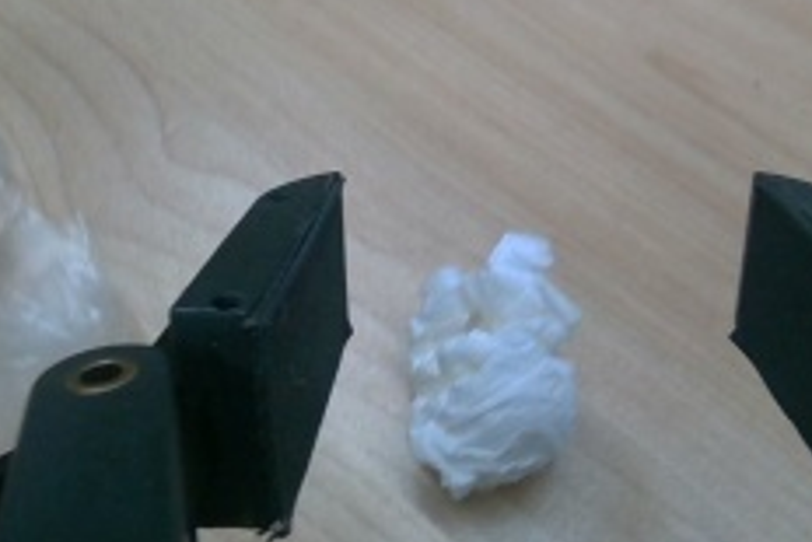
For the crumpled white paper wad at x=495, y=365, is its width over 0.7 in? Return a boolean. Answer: true
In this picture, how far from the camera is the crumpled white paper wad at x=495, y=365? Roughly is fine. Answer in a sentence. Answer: The distance from the camera to the crumpled white paper wad at x=495, y=365 comes out to 5 in.
